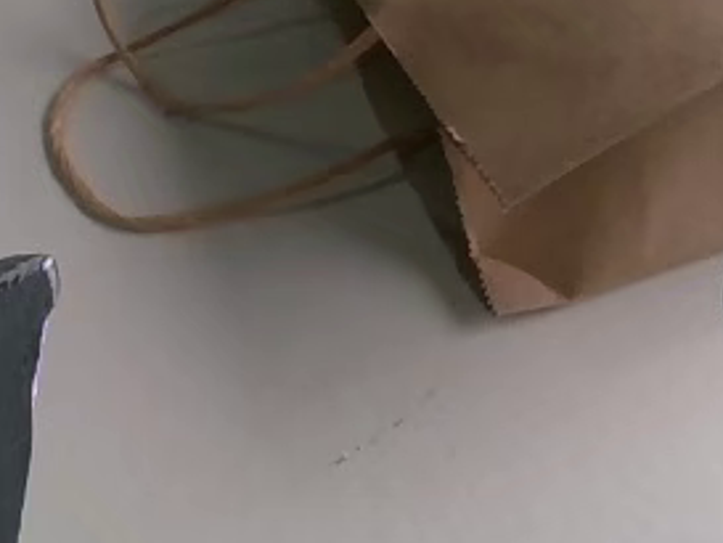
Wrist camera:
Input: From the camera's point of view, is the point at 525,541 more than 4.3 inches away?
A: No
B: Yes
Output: B
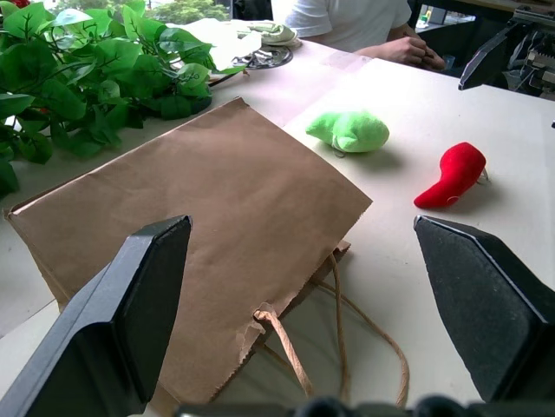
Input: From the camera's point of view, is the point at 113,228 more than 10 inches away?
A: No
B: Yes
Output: A
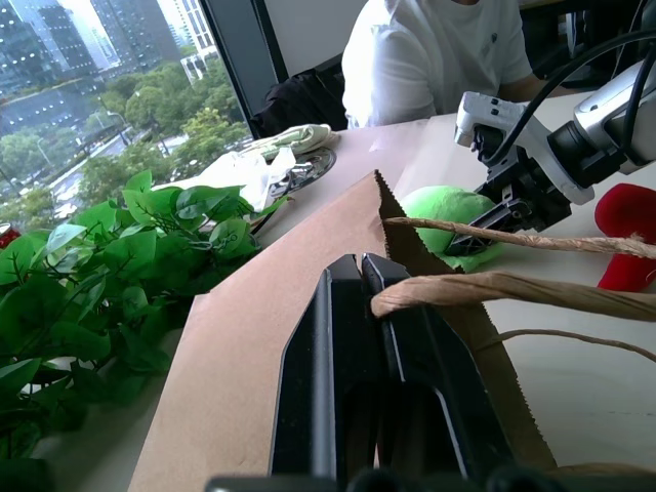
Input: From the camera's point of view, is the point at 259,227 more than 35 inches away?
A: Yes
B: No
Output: B
